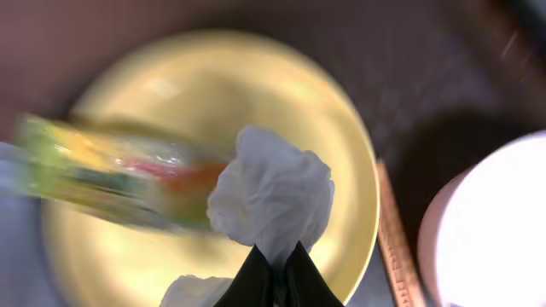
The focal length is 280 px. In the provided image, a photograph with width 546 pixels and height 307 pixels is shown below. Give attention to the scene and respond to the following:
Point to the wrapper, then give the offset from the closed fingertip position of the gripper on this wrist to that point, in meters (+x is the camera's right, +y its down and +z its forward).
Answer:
(112, 182), offset (-0.096, -0.017, 0.069)

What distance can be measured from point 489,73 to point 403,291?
5.80 inches

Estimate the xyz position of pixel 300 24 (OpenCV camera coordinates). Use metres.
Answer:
(0.018, -0.090, 0.192)

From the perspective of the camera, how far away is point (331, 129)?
0.169 metres

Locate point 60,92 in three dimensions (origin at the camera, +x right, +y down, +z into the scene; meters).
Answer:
(-0.151, -0.043, 0.193)

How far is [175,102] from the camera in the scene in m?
0.179

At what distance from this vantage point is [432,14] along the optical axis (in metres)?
0.187

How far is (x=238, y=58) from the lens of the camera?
176 millimetres

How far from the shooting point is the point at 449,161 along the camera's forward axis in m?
0.171

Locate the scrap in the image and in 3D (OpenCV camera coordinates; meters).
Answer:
(271, 192), at (-0.001, 0.013, 0.096)

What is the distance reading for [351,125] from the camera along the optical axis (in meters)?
0.160

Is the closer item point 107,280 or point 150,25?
point 107,280

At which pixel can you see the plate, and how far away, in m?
(214, 112), 0.181 m

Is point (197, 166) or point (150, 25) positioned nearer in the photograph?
point (197, 166)

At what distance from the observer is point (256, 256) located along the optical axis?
78mm

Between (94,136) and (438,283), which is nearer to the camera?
(438,283)

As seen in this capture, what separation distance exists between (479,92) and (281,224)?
6.58 inches

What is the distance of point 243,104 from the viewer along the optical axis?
180 millimetres

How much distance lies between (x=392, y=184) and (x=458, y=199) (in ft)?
0.158

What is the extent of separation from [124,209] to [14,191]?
0.253 feet
